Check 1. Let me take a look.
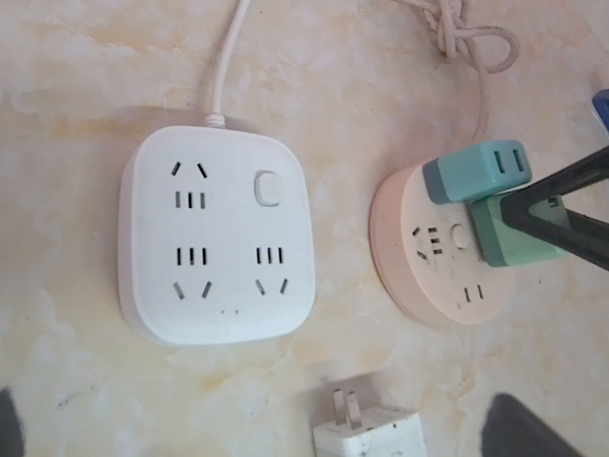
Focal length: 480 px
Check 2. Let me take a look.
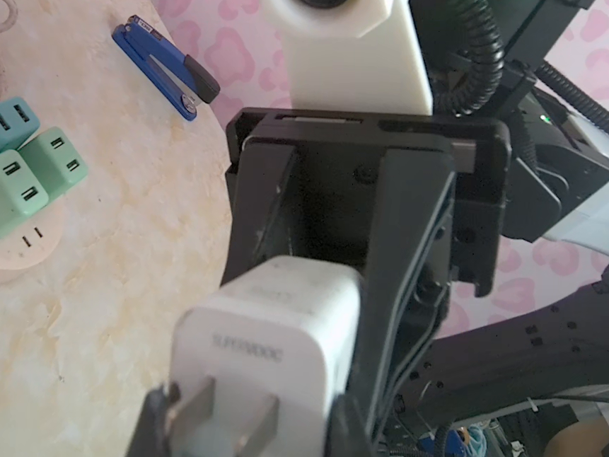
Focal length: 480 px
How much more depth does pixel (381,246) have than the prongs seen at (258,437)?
0.055 m.
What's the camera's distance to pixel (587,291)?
0.449 m.
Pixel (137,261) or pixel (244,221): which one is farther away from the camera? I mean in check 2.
Pixel (137,261).
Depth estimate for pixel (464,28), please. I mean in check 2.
0.167 m.
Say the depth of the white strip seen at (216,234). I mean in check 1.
0.228 m.
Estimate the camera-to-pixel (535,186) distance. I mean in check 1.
0.288 m.
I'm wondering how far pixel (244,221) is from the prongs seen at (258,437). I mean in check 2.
0.079 m.
